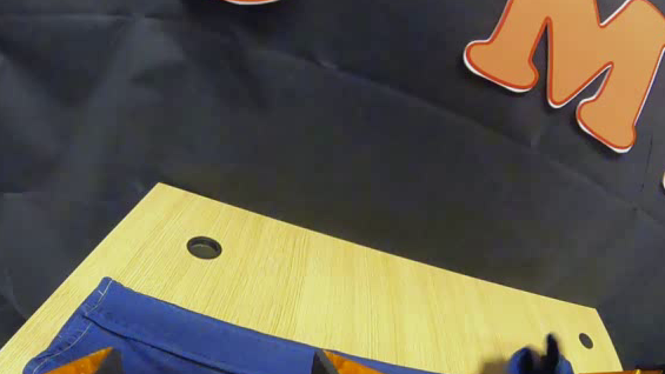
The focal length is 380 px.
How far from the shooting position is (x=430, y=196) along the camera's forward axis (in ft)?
2.044

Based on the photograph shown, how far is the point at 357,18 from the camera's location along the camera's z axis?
46.2 cm

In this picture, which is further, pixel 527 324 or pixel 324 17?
pixel 527 324

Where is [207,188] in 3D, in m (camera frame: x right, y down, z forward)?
(-0.218, 0.003, 0.636)

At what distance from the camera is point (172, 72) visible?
1.639 ft

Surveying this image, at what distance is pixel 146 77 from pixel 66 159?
23.3 centimetres

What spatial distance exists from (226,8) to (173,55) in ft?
0.372

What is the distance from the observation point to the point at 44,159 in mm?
517

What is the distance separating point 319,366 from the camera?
148 millimetres

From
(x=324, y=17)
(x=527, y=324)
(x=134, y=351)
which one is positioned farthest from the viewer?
(x=527, y=324)

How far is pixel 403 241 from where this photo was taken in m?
0.688

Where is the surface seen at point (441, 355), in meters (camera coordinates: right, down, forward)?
(0.192, 0.291, 0.529)

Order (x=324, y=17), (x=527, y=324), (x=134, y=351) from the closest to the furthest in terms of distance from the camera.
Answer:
(x=134, y=351), (x=324, y=17), (x=527, y=324)

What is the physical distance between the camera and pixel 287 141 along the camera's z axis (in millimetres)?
585

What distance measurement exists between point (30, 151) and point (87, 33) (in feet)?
0.872

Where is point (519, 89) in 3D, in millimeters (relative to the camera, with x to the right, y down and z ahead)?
(280, -154, 482)

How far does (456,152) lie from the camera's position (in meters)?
0.567

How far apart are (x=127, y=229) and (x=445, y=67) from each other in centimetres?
54.7

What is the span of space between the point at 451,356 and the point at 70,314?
1.830ft

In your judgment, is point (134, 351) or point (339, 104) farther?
point (339, 104)

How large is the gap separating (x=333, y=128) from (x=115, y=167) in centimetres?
38.1

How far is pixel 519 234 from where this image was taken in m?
0.610

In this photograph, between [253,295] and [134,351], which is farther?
[253,295]
